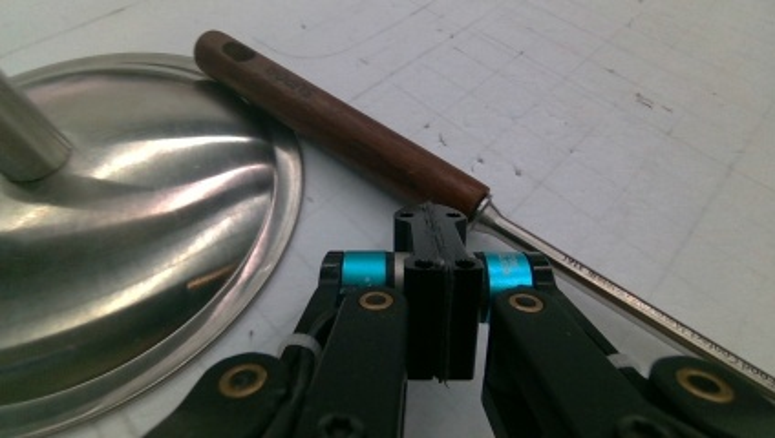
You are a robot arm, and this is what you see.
Let's figure out how wide the wooden handle at 404,168 is. Answer: 1.6 centimeters.
Camera distance of the thin steel shaft at 490,223? Answer: 12.1 centimeters.
